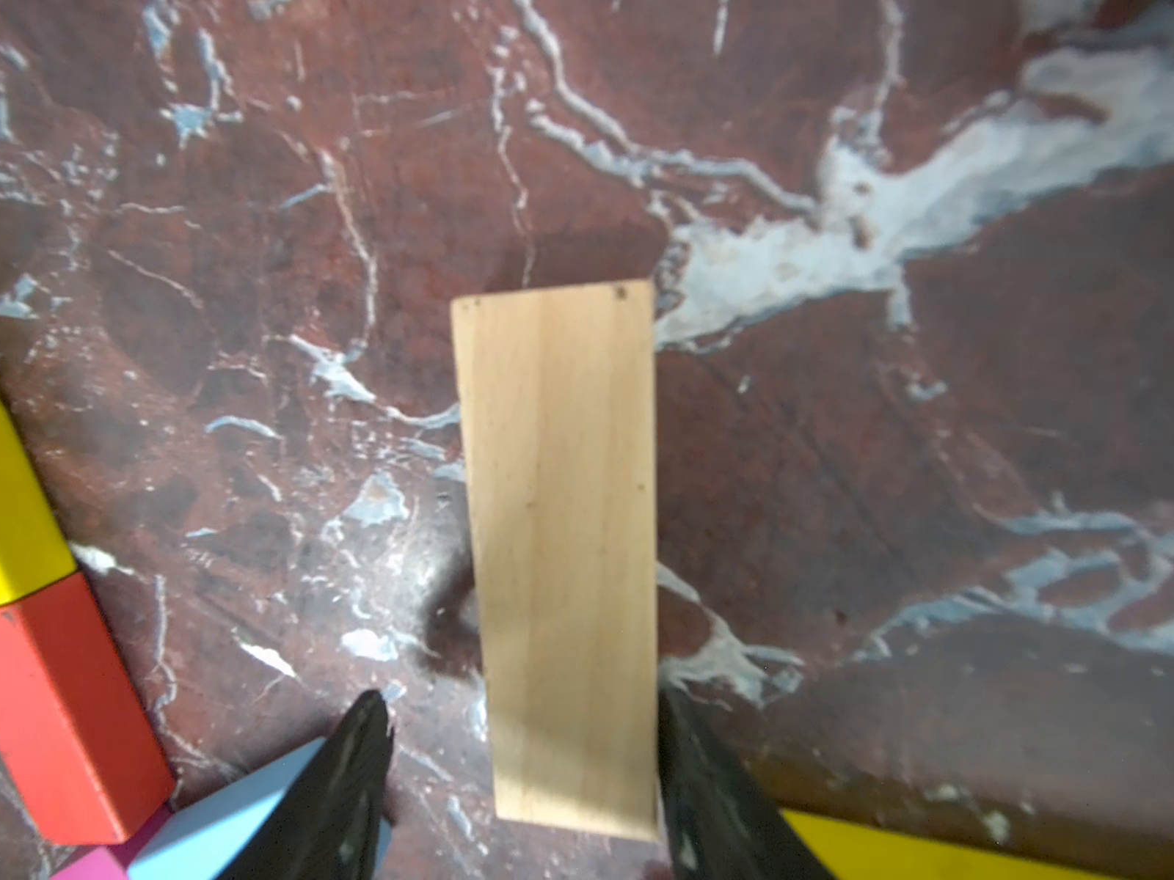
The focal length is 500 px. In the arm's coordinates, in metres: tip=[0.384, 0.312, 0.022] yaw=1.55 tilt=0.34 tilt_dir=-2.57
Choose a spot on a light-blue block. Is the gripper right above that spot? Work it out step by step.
Light-blue block: at (220, 822)
Where the gripper would land: (520, 713)
Error right in the image ≈ -0.067 m
Error up in the image ≈ -0.034 m
Image right, in the arm's axes = (cos(yaw), sin(yaw)) = (cos(1.55), sin(1.55)) = (0.021, 1.000)
Image up, in the arm's axes = (-sin(yaw), cos(yaw)) = (-1.000, 0.021)
Move = error right * image right + error up * image up = -0.067 * (0.021, 1.000) + (-0.034) * (-1.000, 0.021) = (0.033, -0.068) m
New position = tip + move = (0.384, 0.312) + (0.033, -0.068) = (0.417, 0.244) m
Length of the move = sqrt(0.033^2 + (-0.068)^2) = 0.076 m
Lined up (within 0.02 m)? 0.076 >= 0.02, so no
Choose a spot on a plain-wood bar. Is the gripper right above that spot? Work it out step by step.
Plain-wood bar: at (560, 534)
Where the gripper would land: (520, 713)
Error right in the image ≈ 0.008 m
Error up in the image ≈ 0.038 m
Image right, in the arm's axes = (cos(yaw), sin(yaw)) = (cos(1.55), sin(1.55)) = (0.021, 1.000)
Image up, in the arm's axes = (-sin(yaw), cos(yaw)) = (-1.000, 0.021)
Move = error right * image right + error up * image up = 0.008 * (0.021, 1.000) + 0.038 * (-1.000, 0.021) = (-0.038, 0.009) m
New position = tip + move = (0.384, 0.312) + (-0.038, 0.009) = (0.346, 0.321) m
Length of the move = sqrt((-0.038)^2 + 0.009^2) = 0.039 m
Lined up (within 0.02 m)? 0.039 >= 0.02, so no
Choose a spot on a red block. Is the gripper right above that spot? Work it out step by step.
Red block: at (52, 708)
Where the gripper would land: (520, 713)
Error right in the image ≈ -0.109 m
Error up in the image ≈ -0.013 m
Image right, in the arm's axes = (cos(yaw), sin(yaw)) = (cos(1.55), sin(1.55)) = (0.021, 1.000)
Image up, in the arm's axes = (-sin(yaw), cos(yaw)) = (-1.000, 0.021)
Move = error right * image right + error up * image up = -0.109 * (0.021, 1.000) + (-0.013) * (-1.000, 0.021) = (0.011, -0.109) m
New position = tip + move = (0.384, 0.312) + (0.011, -0.109) = (0.395, 0.203) m
Length of the move = sqrt(0.011^2 + (-0.109)^2) = 0.110 m
Lined up (within 0.02 m)? 0.110 >= 0.02, so no
